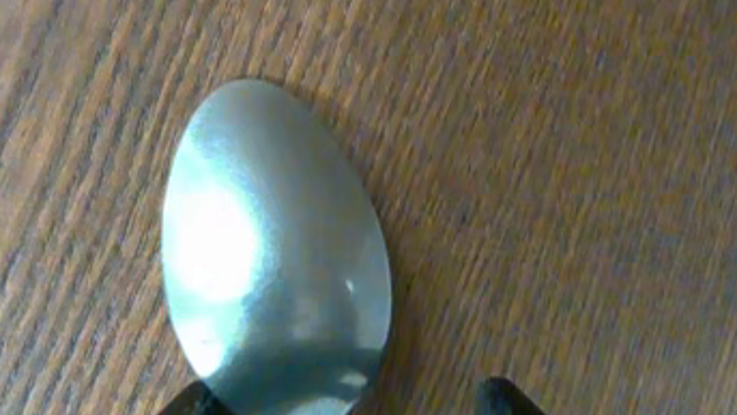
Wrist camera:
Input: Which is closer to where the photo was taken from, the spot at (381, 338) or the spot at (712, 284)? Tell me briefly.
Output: The spot at (381, 338) is closer.
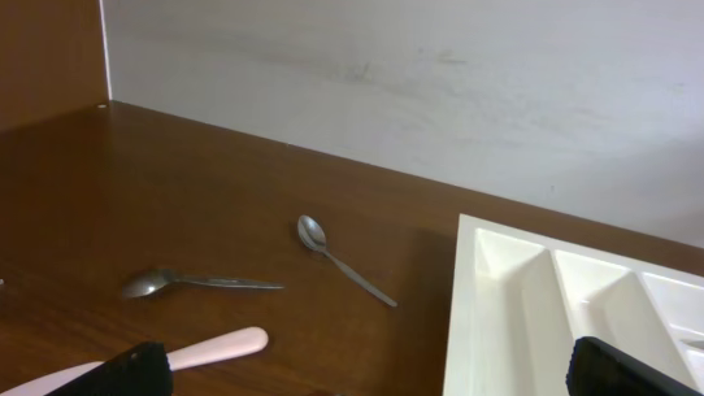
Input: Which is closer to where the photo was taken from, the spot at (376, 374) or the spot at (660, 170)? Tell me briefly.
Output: The spot at (376, 374) is closer.
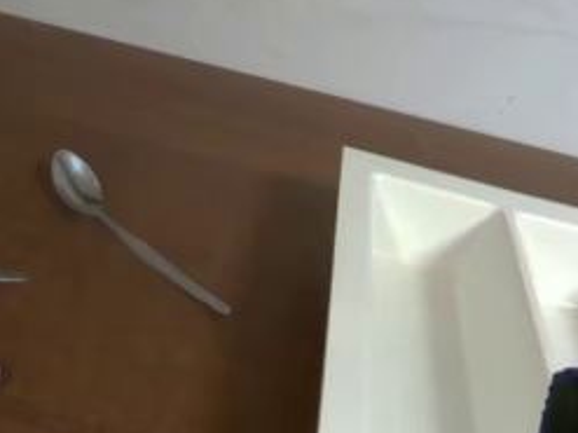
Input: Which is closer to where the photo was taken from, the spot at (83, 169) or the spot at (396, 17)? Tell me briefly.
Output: The spot at (83, 169) is closer.
